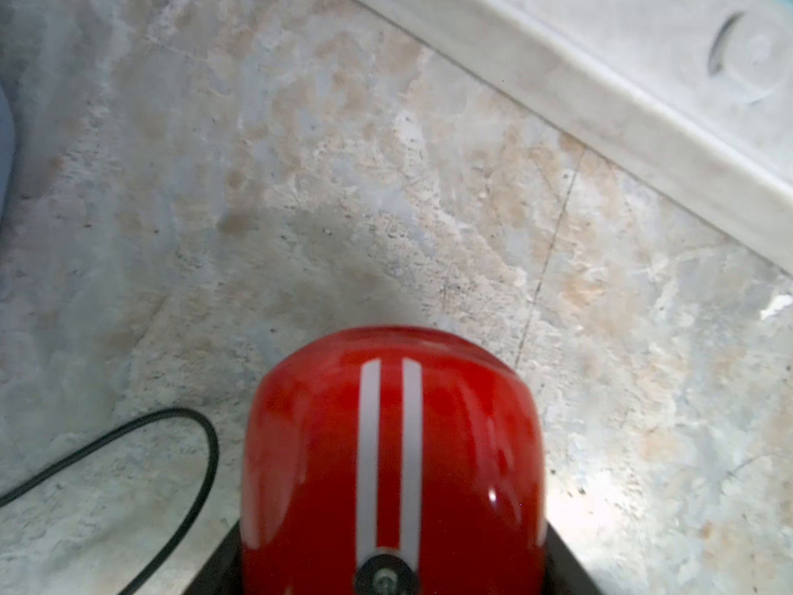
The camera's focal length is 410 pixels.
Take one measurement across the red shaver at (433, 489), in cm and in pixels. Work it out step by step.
Physical span ≈ 5.3 cm
Opposite edges: (242, 489), (544, 489)
Span in pixels = 544 - 242 = 302 px
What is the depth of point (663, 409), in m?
0.120
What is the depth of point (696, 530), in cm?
12.2
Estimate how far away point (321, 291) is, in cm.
11.4
